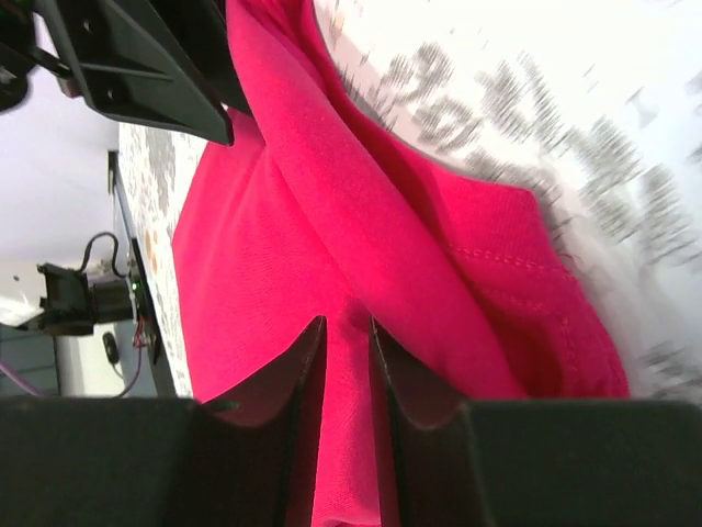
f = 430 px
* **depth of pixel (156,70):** 18.7 centimeters
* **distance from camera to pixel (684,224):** 8.2 centimeters
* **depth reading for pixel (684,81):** 8.0 centimeters
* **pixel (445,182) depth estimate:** 12.4 centimeters
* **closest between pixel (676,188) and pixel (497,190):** pixel (676,188)
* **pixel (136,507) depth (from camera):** 2.9 centimeters
